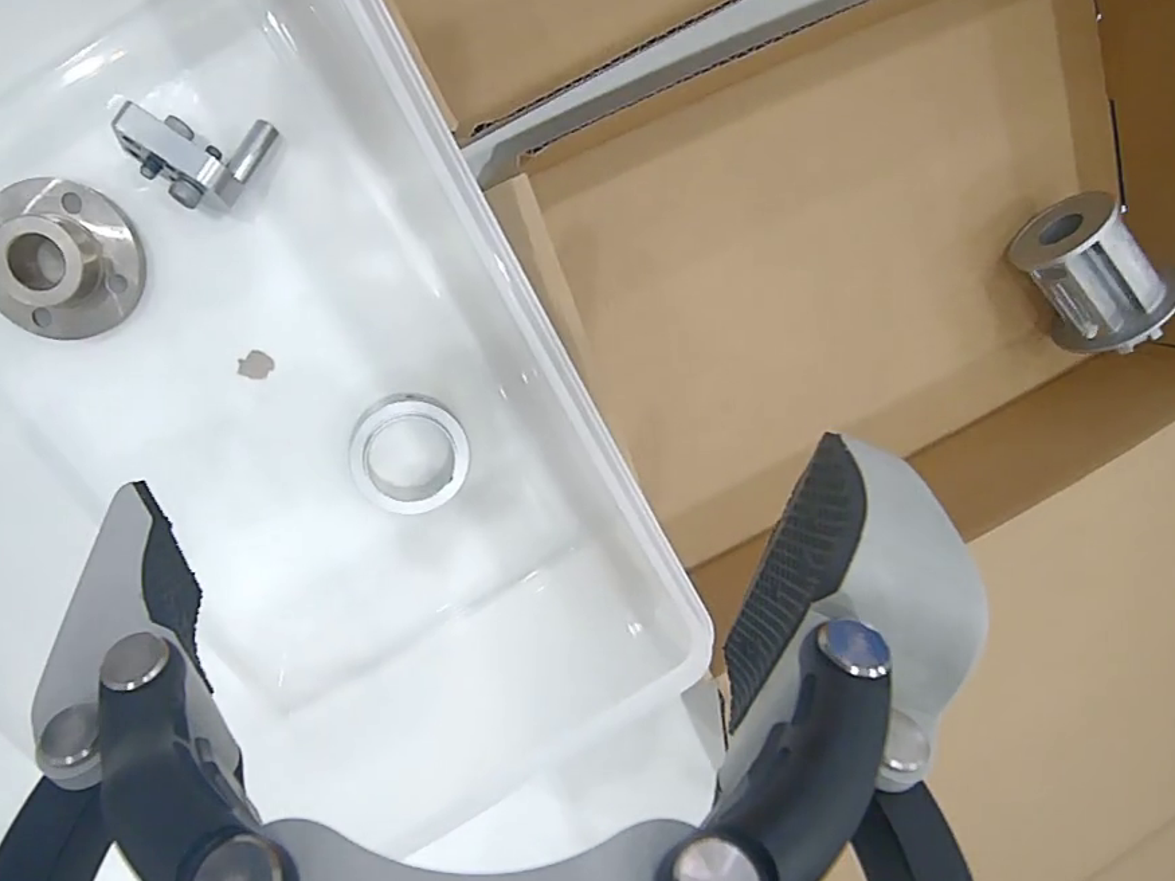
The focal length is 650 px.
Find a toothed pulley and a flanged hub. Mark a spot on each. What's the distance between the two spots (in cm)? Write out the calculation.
Toothed pulley: at (1099, 274), depth ≈ 26.5 cm
Flanged hub: at (55, 257), depth ≈ 21.8 cm
Offset across the image ≈ 41.7 cm
Depth offset = 26.5 - 21.8 = 4.7 cm
Total distance = √(offset across the image² + depth offset²) = √(41.7² + 4.7²) = 42.0 cm
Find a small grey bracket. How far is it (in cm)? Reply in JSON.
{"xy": [200, 156], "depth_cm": 21.5}
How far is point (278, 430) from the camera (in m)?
0.266
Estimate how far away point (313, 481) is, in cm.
27.4
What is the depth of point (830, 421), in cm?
31.3
